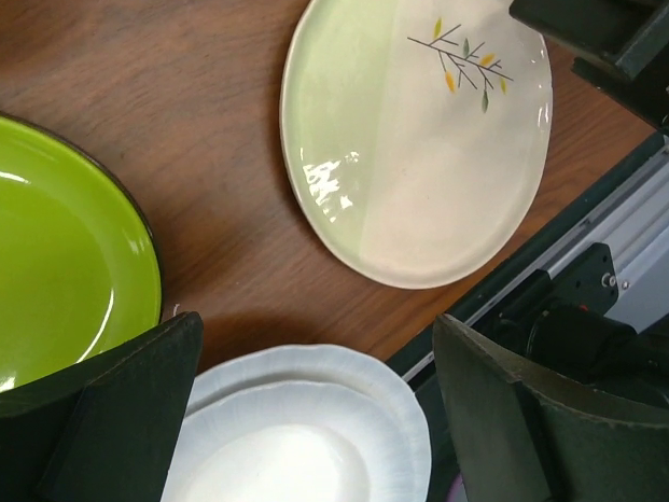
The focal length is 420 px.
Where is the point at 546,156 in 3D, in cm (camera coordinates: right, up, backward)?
(17.0, 7.6, -33.3)

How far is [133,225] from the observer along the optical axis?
0.187 metres

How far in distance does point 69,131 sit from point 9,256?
60 mm

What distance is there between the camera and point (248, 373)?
20.7cm

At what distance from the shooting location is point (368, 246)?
263 mm

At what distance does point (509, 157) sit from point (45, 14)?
0.919 feet

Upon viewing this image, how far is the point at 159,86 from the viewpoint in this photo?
0.659 ft

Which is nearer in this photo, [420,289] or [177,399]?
[177,399]

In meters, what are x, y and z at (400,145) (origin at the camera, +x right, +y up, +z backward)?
(0.041, 0.065, -0.260)

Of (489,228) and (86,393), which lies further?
(489,228)

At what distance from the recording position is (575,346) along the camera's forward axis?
307mm

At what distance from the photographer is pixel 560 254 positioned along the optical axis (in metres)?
0.368

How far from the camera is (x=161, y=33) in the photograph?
0.197m

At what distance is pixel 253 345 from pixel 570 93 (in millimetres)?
309

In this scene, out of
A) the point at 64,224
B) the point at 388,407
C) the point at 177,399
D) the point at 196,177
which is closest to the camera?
the point at 177,399

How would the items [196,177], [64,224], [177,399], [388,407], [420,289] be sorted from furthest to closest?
[420,289] → [388,407] → [196,177] → [64,224] → [177,399]

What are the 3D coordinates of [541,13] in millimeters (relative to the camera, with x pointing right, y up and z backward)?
(101, 116, -203)

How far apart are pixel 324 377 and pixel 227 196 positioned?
0.363 feet

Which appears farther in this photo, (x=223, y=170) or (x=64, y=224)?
(x=223, y=170)

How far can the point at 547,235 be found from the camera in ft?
1.189

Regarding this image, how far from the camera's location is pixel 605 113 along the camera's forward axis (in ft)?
1.168

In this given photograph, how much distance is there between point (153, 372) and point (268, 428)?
0.448ft

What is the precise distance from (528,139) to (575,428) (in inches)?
11.43
